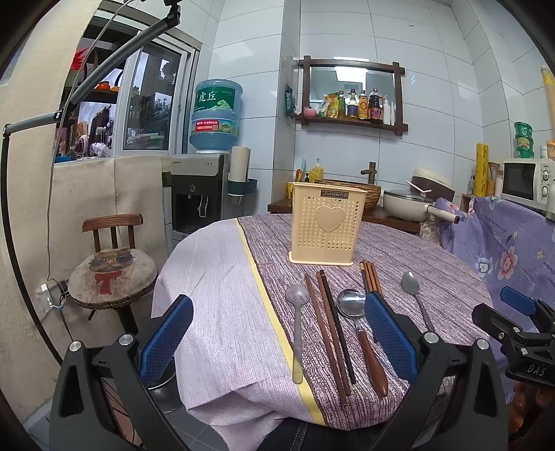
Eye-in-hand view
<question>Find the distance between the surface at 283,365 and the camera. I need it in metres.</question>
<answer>0.181 m</answer>
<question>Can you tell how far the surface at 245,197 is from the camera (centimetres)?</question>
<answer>119.8 cm</answer>
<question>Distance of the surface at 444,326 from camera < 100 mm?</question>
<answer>No</answer>
